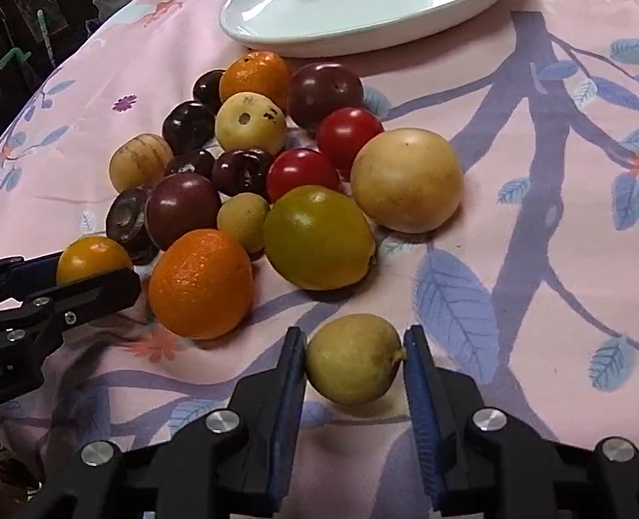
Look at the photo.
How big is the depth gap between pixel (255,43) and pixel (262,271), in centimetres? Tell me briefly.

About 7.4 cm.

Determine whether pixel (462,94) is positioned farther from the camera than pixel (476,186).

Yep.

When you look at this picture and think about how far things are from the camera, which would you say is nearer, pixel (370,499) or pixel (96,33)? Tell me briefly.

Pixel (370,499).

